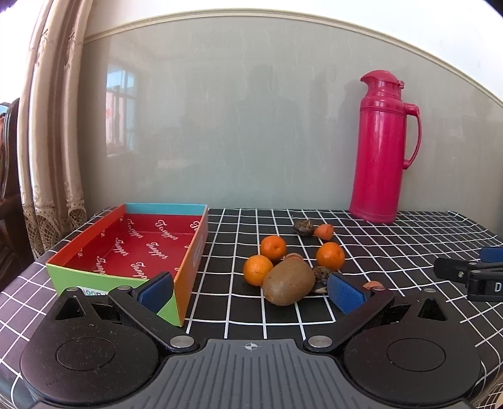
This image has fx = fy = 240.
Input: If a text caption were centered exactly between the brown kiwi at pixel (x=290, y=280) and the tall pink thermos jug at pixel (x=381, y=162), on which side of the caption would the brown kiwi at pixel (x=290, y=280) be: right or left?
Output: Left.
Input: In top-left-origin pixel coordinates, is the y of the tall pink thermos jug at pixel (x=381, y=162) minus the y of the brown kiwi at pixel (x=290, y=280) positive or negative?
Output: Negative.
Input: A curtain drawn across the picture starting from the left side would cover which first, the tall pink thermos jug at pixel (x=381, y=162) or the brown kiwi at pixel (x=290, y=280)?
Output: The brown kiwi.
Input: Pulled directly away from the camera, would the brown kiwi at pixel (x=290, y=280) lead the way ahead of the tall pink thermos jug at pixel (x=381, y=162)?
Output: No.
